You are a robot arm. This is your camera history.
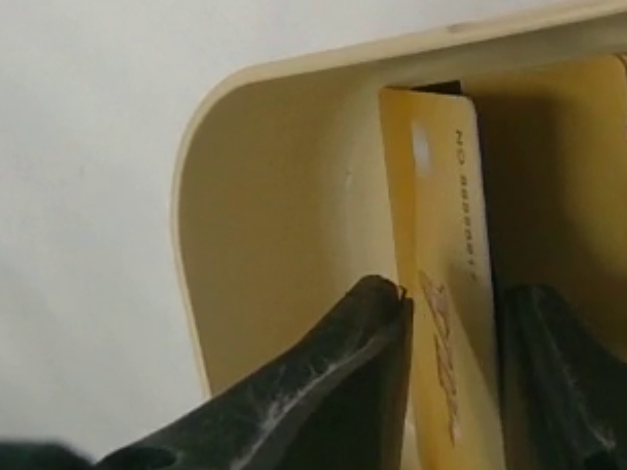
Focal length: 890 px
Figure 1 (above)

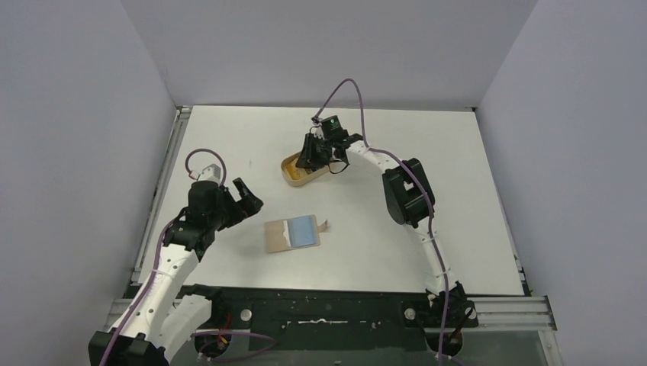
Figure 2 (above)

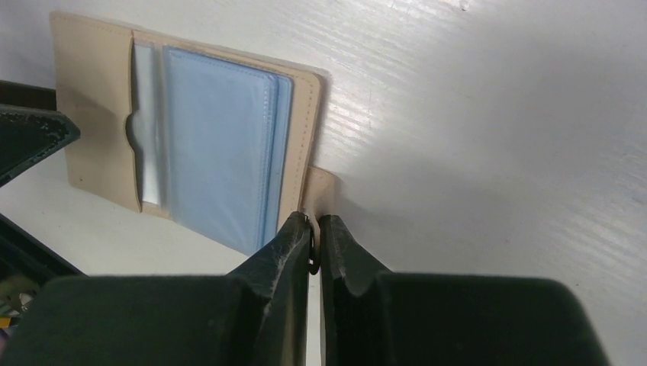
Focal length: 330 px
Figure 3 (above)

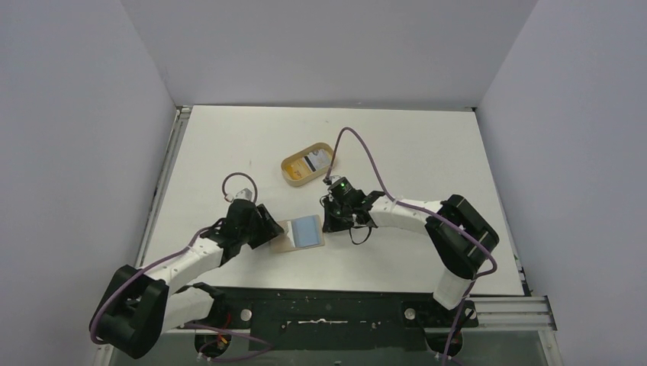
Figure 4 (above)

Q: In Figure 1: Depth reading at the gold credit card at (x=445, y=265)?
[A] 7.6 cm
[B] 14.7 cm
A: [B]
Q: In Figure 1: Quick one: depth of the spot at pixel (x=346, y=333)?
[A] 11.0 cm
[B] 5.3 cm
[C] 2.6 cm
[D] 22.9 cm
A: [A]
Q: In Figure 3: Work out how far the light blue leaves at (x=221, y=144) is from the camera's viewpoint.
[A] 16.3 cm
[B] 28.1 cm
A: [A]
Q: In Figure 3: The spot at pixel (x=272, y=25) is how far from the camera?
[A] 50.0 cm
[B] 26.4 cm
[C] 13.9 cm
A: [C]
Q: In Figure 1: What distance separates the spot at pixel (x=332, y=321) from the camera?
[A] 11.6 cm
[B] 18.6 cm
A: [A]
